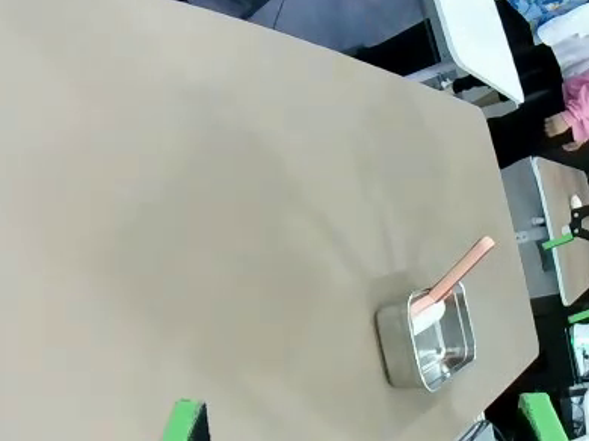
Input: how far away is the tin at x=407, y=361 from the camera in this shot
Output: around 63 cm
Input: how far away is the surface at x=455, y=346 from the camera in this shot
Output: around 77 cm
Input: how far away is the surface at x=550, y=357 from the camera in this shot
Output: around 202 cm
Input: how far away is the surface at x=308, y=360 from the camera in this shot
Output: around 56 cm
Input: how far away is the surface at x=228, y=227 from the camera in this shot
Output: around 52 cm
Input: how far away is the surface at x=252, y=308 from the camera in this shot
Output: around 52 cm
